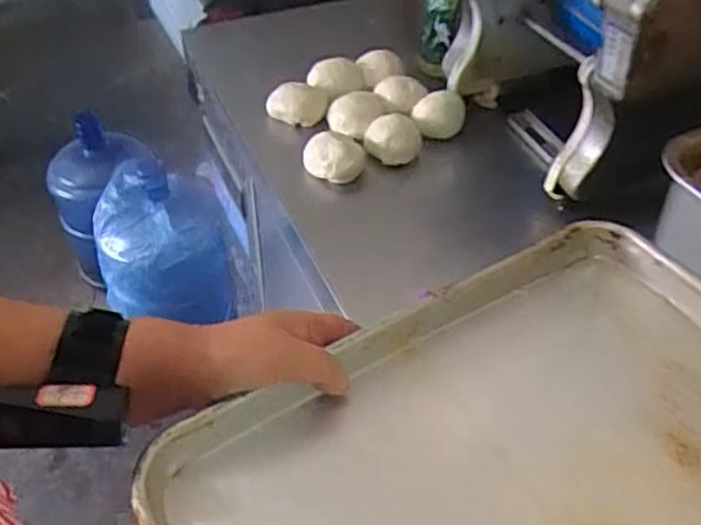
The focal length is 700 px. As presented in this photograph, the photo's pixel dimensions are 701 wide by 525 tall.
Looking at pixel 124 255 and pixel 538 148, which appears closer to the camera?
pixel 538 148

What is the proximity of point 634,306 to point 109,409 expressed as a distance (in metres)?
0.367

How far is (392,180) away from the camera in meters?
0.845

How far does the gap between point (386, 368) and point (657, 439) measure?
0.177 m

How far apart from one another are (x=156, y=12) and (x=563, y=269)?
1.902 metres

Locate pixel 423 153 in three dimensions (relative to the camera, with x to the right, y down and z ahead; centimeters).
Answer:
(9.2, -13.6, 87.0)

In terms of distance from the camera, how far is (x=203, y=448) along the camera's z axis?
1.376 ft

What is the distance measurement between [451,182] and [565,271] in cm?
31.5

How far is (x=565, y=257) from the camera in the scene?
0.539 metres

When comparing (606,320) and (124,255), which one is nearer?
(606,320)

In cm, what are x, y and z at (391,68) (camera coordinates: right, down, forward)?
(5.5, -25.9, 93.0)

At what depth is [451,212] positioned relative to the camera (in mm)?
874

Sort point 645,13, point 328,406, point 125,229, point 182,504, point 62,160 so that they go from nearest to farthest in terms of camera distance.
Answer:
1. point 182,504
2. point 328,406
3. point 645,13
4. point 125,229
5. point 62,160

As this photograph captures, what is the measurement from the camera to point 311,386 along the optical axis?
0.441 m

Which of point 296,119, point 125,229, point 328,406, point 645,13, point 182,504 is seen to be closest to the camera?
point 182,504

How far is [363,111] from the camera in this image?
34.74 inches

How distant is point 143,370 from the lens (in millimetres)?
426

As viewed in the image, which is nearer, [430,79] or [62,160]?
[430,79]

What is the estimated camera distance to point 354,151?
2.703ft

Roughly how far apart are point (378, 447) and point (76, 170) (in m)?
1.212

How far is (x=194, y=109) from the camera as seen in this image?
1.898 m

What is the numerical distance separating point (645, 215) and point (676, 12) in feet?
0.876

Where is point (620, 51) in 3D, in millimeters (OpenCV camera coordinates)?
(255, -199, 659)
